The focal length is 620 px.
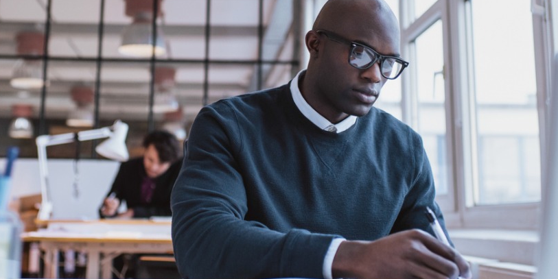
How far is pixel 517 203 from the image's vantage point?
2.53 meters

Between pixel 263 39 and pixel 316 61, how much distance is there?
5986 mm

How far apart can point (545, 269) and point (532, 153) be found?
197 centimetres

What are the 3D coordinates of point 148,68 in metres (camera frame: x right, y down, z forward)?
(-1.53, -0.83, 7.29)

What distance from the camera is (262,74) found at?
7365 mm

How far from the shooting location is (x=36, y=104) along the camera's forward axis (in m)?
7.11

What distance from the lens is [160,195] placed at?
14.2 ft

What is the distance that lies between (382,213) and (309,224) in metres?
0.18

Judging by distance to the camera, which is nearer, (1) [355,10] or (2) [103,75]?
(1) [355,10]

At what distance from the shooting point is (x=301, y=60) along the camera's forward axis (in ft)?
23.0

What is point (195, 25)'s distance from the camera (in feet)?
24.3

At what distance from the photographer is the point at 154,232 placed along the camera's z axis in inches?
154

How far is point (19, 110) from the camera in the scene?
7.08 m

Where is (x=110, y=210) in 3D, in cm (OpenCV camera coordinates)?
(-112, 47, 413)

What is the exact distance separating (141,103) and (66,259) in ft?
7.89

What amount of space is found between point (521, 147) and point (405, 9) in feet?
6.17

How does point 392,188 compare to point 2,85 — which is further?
point 2,85

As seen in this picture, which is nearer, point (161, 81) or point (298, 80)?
point (298, 80)

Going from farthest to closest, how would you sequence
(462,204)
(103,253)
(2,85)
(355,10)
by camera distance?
(2,85)
(103,253)
(462,204)
(355,10)

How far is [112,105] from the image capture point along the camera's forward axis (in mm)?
7103

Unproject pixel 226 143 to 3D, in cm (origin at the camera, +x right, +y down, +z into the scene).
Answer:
(-11, 1, 135)

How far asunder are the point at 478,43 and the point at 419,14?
0.94 meters

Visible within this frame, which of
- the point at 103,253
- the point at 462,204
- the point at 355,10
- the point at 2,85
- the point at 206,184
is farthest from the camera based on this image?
the point at 2,85
